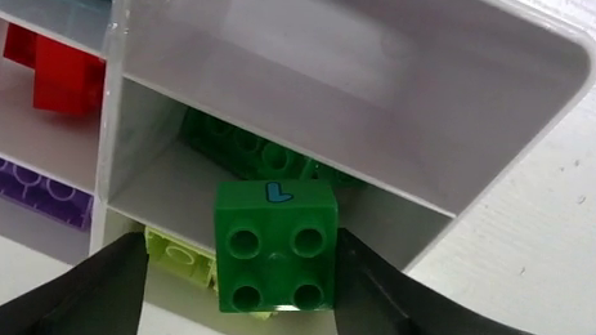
[request] Going by the picture, should the purple brick at pixel (41, 193) be shifted left or right to make it more off-centre?
[reply] left
[request] Which direction, right or left, is a sideways-moving arm going if it passes over the dark green square brick at pixel (276, 228) before the purple brick at pixel (41, 193)?
[reply] left
[request] Using a heat-style depth colormap where near is light and far is dark, would the dark green square brick at pixel (276, 228) or the purple brick at pixel (41, 193) be the lighter patch? Answer the dark green square brick at pixel (276, 228) or the purple brick at pixel (41, 193).
[reply] the dark green square brick
